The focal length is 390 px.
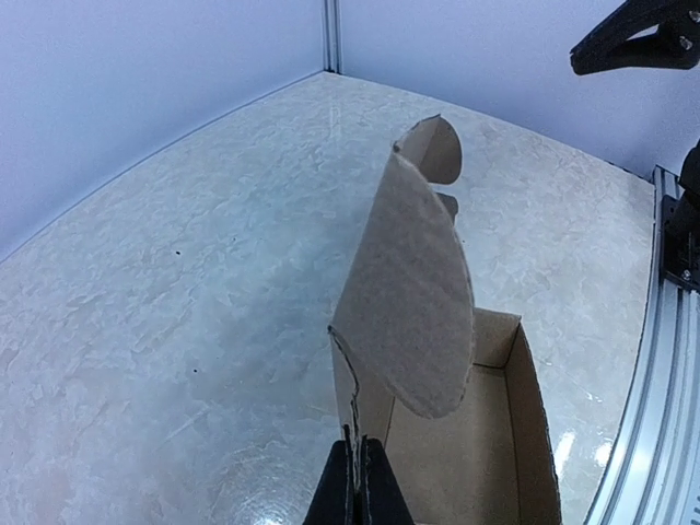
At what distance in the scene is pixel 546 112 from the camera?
0.614 meters

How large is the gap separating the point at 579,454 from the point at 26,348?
20.92 inches

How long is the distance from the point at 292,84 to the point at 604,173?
61.4cm

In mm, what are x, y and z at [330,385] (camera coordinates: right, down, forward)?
(-16, 95, 291)

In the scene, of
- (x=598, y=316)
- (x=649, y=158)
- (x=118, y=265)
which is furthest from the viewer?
(x=649, y=158)

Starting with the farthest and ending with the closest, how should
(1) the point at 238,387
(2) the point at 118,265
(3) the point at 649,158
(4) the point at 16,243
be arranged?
(3) the point at 649,158 > (4) the point at 16,243 > (2) the point at 118,265 > (1) the point at 238,387

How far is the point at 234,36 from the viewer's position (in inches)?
23.87

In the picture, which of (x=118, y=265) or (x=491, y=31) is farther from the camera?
(x=491, y=31)

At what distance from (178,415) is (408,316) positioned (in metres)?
0.266

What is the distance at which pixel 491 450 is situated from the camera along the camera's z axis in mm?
234

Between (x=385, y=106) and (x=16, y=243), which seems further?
(x=385, y=106)

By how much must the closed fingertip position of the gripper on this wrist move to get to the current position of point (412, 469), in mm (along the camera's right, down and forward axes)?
(39, 83, 130)

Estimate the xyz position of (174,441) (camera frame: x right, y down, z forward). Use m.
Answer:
(-0.137, 0.137, 0.255)

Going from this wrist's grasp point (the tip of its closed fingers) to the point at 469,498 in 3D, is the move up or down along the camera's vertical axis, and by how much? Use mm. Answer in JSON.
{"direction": "down", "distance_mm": 100}

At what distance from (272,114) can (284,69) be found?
0.622 ft

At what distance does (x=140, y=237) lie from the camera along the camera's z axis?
41.9 centimetres

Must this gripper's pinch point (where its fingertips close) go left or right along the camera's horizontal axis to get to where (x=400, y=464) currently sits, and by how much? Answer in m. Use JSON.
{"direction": "right", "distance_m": 0.031}

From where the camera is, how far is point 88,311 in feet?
1.124

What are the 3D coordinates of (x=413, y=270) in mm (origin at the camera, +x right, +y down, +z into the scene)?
(13, 2, 80)

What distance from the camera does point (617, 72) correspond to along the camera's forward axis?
0.482 m

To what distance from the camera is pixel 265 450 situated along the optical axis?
255 millimetres

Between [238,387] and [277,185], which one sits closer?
[238,387]

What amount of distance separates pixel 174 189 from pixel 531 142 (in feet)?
1.785

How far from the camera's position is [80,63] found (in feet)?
1.335

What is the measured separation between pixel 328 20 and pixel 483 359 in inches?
31.58

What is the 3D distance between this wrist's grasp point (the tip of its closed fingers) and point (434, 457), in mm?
167

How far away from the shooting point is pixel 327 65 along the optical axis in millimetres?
841
